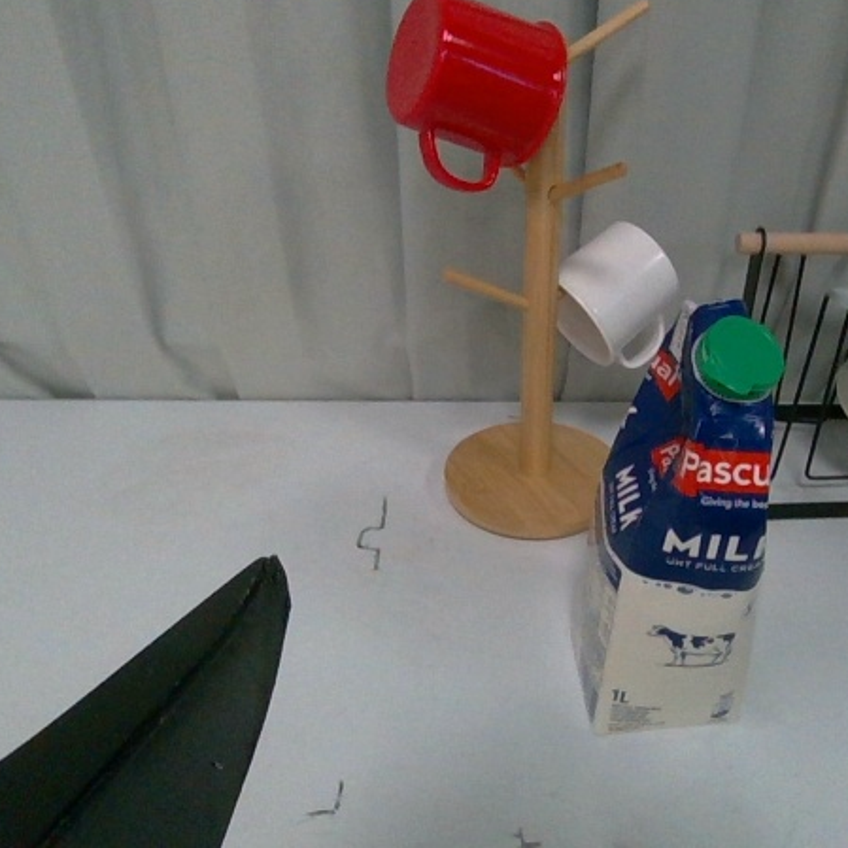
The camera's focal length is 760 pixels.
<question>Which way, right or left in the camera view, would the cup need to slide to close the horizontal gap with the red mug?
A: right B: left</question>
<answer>B</answer>
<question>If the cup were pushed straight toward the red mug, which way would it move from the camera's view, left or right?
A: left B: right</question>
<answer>A</answer>
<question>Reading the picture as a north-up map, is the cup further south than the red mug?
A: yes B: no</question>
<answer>A</answer>
